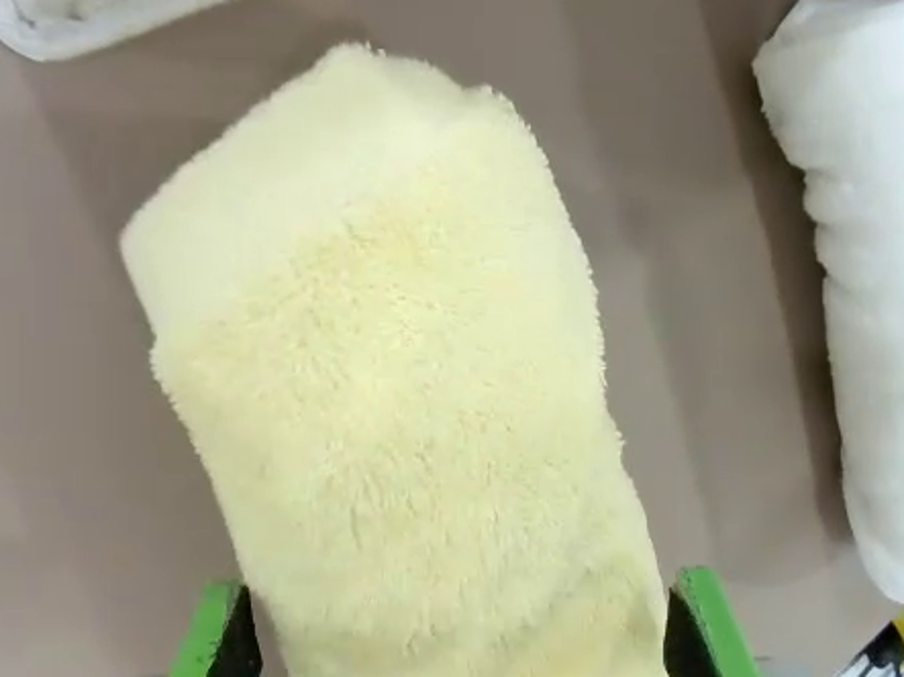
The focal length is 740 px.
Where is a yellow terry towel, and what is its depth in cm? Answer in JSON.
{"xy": [362, 278], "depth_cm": 10.8}
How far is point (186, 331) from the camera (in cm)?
11.1
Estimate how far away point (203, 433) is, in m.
0.119
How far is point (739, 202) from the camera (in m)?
0.215
